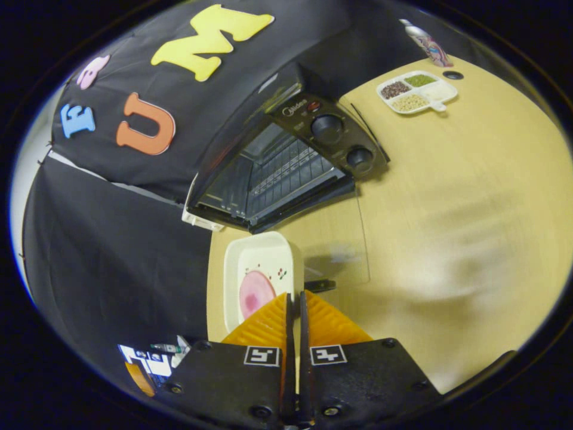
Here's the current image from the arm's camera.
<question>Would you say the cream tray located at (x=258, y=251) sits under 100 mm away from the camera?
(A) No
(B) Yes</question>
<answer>A</answer>
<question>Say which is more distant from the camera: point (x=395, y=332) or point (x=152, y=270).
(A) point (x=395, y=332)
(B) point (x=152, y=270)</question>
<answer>B</answer>
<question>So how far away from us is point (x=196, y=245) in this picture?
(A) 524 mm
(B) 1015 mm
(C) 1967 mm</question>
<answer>B</answer>
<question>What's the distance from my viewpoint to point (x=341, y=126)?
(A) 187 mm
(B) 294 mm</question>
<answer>A</answer>
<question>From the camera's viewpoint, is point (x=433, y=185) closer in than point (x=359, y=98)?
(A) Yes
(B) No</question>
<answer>A</answer>
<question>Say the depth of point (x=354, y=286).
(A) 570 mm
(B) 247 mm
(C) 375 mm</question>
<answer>B</answer>
